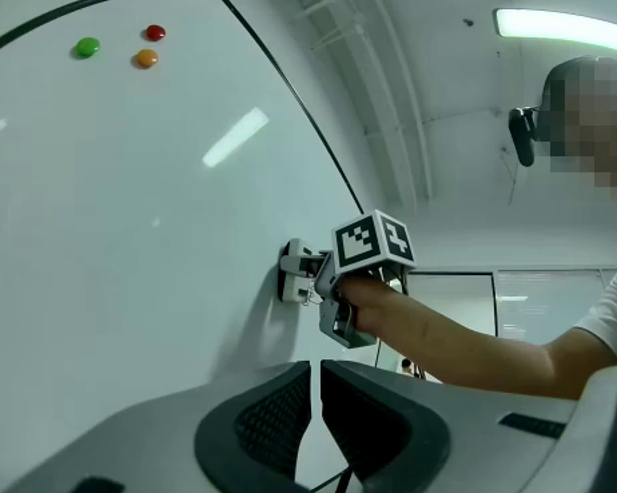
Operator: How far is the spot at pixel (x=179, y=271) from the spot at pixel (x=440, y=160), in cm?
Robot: 294
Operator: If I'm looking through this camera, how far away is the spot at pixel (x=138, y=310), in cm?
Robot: 17
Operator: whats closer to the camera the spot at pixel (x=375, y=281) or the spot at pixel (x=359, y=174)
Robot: spot at pixel (x=375, y=281)
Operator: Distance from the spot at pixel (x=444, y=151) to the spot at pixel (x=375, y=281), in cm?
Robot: 274
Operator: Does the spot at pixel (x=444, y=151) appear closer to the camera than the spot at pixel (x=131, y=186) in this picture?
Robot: No.
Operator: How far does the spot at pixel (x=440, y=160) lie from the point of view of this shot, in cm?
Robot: 222
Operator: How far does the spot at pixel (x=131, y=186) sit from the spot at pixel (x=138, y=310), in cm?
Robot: 13
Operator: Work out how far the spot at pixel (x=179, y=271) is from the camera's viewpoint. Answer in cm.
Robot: 21
